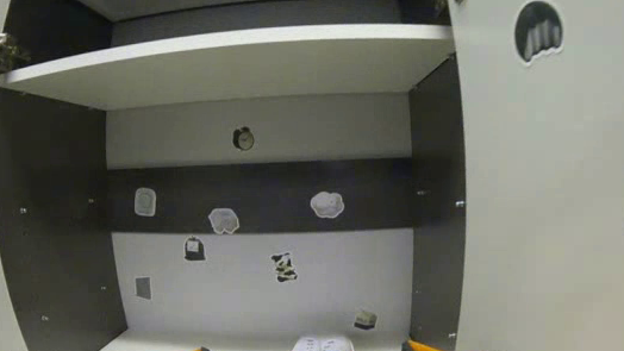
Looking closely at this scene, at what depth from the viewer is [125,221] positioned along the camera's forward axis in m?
0.565

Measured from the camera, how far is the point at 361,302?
57.6 centimetres

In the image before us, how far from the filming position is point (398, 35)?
287 millimetres

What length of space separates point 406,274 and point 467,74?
41.1cm

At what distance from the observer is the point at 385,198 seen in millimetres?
569

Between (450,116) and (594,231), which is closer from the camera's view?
(594,231)

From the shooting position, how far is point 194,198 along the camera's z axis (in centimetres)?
56.8

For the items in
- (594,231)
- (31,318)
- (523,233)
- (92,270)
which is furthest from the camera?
(92,270)

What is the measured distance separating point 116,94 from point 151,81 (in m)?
0.087

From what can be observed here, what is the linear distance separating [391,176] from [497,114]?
0.348m

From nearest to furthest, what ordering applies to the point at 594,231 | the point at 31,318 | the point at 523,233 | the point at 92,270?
the point at 594,231 < the point at 523,233 < the point at 31,318 < the point at 92,270

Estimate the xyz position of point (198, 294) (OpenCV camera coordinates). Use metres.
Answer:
(-0.186, 0.222, 0.572)

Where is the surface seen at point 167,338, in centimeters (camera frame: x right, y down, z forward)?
(-24.5, 31.7, 55.5)

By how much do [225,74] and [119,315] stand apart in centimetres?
49.9

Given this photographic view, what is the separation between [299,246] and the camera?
1.885 feet

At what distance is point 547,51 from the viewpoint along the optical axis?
0.153 metres

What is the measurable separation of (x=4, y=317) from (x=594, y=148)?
534 mm

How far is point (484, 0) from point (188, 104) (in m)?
0.471

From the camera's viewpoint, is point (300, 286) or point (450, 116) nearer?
point (450, 116)

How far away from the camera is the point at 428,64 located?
1.209 ft

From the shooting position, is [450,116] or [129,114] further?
[129,114]

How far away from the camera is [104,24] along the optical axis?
1.709 feet

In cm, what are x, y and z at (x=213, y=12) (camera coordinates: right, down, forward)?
(-15.7, -30.1, 54.6)
